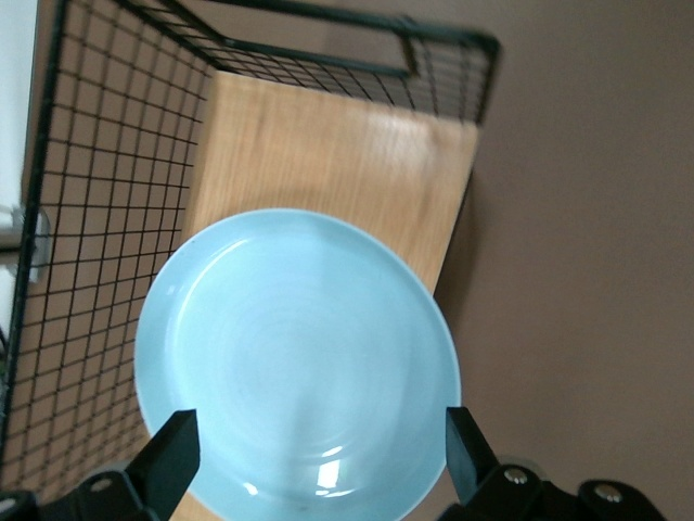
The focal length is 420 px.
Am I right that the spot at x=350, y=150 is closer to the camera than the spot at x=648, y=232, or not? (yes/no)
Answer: Yes
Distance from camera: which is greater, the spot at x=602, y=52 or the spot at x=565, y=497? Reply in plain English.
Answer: Ranking the spot at x=602, y=52 and the spot at x=565, y=497 by depth, the farther comes out as the spot at x=602, y=52.
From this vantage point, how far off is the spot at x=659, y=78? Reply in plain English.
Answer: Along the camera's viewing axis, the spot at x=659, y=78 is 318 mm out.
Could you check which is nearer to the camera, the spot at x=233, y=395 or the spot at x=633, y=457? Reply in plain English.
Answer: When the spot at x=233, y=395 and the spot at x=633, y=457 are compared by distance to the camera, the closer is the spot at x=233, y=395.
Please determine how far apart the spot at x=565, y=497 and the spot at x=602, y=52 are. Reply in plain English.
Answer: Going straight from the spot at x=565, y=497 to the spot at x=602, y=52 covers 347 mm.
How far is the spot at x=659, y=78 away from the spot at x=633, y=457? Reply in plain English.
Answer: The spot at x=659, y=78 and the spot at x=633, y=457 are 305 mm apart.
